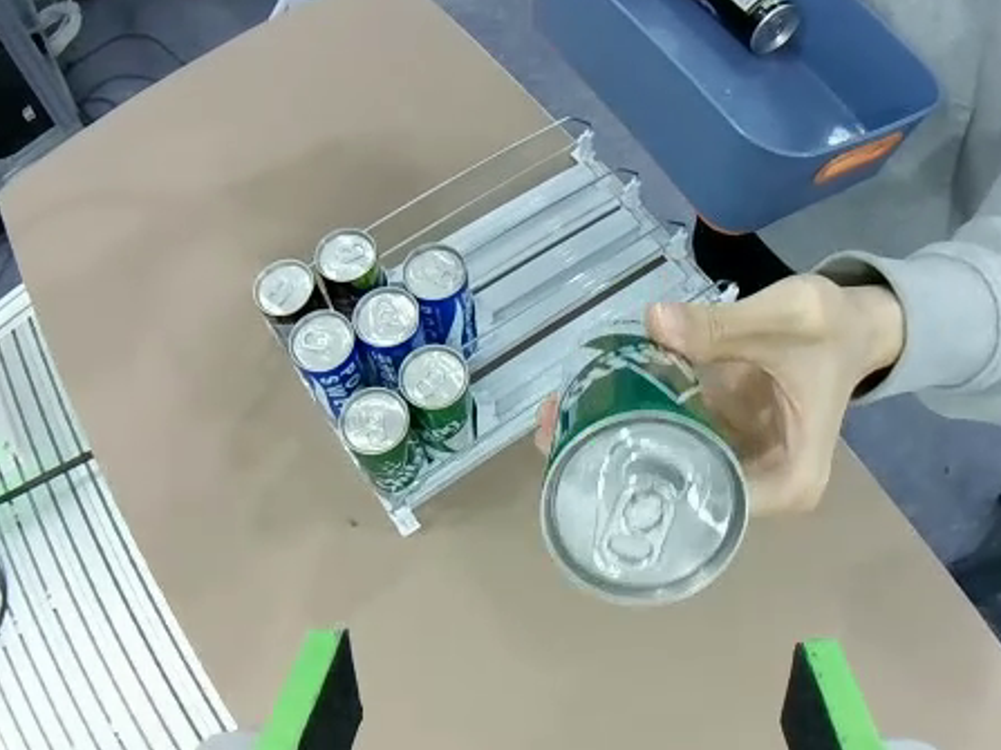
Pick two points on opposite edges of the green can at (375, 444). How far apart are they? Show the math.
Physical span ~ 4.7 cm
Opposite edges: (356, 459), (408, 421)
Apparent span = sqrt((408 - 356)**2 + (459 - 421)**2) = 64 px
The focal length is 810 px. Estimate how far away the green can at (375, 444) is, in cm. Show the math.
Distance = focal length * physical span / apparent span = 810 * 4.7 / 64 = 59.5 cm
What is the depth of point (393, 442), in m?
0.57
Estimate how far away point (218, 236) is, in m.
0.78
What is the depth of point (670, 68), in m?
0.46
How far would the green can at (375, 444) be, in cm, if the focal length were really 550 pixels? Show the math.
Distance = focal length * physical span / apparent span = 550 * 4.7 / 64 = 40.4 cm
